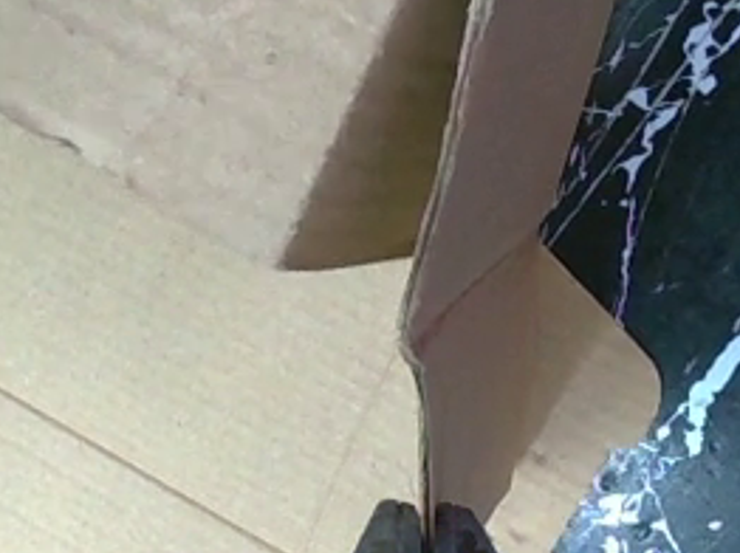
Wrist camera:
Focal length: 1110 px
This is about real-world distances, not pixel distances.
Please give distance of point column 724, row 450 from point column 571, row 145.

6.1 centimeters

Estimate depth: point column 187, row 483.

23.1 centimeters

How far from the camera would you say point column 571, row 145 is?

19.4 centimeters

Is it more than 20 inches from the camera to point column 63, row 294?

nope

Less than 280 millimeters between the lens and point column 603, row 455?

yep

